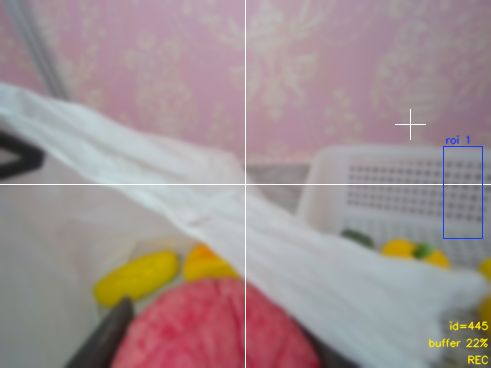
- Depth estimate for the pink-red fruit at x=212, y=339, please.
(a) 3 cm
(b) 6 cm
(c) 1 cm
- b
